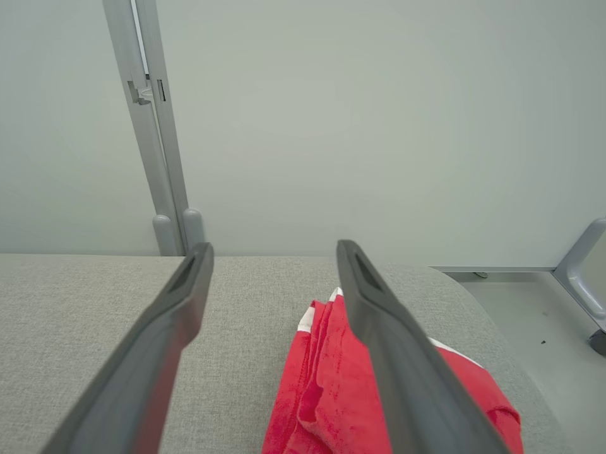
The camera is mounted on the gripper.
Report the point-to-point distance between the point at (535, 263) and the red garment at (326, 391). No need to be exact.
Just about 829 mm.
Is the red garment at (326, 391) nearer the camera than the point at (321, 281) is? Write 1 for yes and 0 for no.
1
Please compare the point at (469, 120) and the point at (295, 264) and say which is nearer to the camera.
Going with the point at (295, 264).
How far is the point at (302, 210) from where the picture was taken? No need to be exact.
It's roughly 656 mm from the lens.
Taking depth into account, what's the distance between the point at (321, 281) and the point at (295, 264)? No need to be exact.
My estimate is 39 mm.
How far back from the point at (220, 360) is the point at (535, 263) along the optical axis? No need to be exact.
It's 554 mm farther away.
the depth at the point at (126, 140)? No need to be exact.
Depth: 510 mm.
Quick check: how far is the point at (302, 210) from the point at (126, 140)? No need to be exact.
It comes to 362 mm.
